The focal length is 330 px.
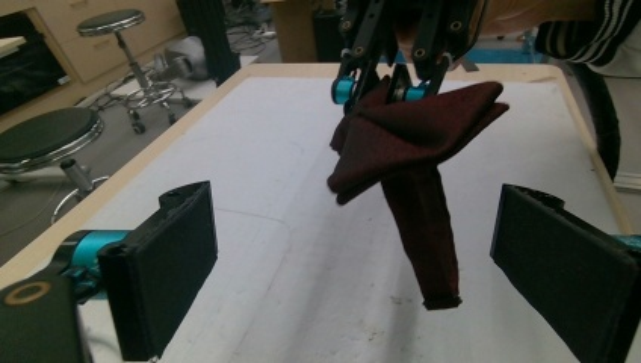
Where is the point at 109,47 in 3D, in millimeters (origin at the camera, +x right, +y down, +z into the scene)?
(-1654, -1048, 2549)

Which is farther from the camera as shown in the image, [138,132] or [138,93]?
[138,93]

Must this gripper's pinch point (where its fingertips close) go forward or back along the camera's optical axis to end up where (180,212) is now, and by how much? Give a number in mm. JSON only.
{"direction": "back", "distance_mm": 38}

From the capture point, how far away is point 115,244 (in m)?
0.061

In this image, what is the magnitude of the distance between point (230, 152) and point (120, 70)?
2.834 metres

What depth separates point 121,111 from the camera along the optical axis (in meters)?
2.179

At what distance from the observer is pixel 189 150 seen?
1.473ft

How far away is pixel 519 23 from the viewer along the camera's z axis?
22.3cm

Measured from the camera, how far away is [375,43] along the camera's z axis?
20.2cm

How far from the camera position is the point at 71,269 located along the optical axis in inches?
2.67

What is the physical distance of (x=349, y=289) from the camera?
25.9cm

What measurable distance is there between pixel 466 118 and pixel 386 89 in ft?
0.279

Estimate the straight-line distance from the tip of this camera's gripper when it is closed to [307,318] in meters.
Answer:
0.164

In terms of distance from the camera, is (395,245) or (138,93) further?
(138,93)

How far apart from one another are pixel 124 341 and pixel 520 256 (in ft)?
0.303

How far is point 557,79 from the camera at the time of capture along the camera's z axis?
465 millimetres

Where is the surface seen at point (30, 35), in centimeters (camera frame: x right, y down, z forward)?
(-186.7, -94.1, 210.3)

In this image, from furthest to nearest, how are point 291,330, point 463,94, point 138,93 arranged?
point 138,93
point 291,330
point 463,94

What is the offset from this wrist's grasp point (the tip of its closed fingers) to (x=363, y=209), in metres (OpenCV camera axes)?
(0.032, 0.020, 0.208)

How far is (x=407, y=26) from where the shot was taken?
0.713 ft

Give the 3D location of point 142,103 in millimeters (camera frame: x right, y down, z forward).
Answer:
(-1060, -464, 1945)

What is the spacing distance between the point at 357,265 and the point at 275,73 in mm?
511

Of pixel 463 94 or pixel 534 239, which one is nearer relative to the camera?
pixel 534 239

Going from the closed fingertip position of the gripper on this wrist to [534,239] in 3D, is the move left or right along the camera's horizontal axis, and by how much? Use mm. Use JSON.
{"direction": "right", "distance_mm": 43}

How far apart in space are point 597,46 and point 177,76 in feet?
7.864

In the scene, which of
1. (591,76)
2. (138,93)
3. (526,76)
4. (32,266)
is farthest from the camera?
(138,93)

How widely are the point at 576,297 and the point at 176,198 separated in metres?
0.092
